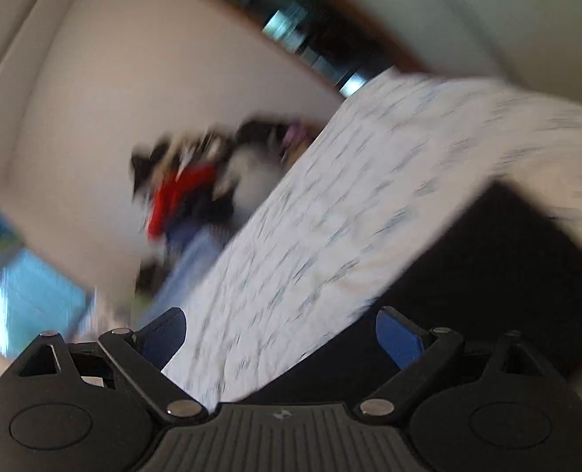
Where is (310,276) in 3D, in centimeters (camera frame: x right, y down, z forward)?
(2.1, 4.3, 35.4)

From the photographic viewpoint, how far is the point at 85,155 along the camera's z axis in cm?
255.0

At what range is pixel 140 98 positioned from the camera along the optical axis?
2324 mm

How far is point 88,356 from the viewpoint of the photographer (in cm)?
7.5

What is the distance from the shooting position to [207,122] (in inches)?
95.72

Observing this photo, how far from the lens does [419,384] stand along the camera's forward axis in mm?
66

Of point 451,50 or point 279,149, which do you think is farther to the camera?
point 279,149

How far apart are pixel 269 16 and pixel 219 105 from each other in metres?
1.947

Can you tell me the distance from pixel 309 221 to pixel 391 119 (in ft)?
0.574

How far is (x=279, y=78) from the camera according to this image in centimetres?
228.0

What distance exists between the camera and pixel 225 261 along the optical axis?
73.2cm

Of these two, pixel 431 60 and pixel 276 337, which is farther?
pixel 431 60

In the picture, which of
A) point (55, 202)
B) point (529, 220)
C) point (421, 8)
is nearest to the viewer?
point (529, 220)

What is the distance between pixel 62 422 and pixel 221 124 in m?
2.609

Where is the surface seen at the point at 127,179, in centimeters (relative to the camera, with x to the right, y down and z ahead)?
(-146.6, -50.8, 266.8)

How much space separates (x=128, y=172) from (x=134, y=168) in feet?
1.547

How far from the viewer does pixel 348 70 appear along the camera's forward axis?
3.184 m

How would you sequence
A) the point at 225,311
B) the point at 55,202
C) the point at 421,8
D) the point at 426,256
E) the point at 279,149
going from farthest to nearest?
the point at 55,202 → the point at 279,149 → the point at 421,8 → the point at 225,311 → the point at 426,256

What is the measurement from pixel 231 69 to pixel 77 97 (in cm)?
144.4

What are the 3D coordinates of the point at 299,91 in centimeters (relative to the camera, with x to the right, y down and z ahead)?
(7.0, -109.2, 232.3)

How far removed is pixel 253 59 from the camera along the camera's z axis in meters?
2.209

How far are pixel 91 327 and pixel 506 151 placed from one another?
289.5cm

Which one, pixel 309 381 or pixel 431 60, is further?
pixel 431 60
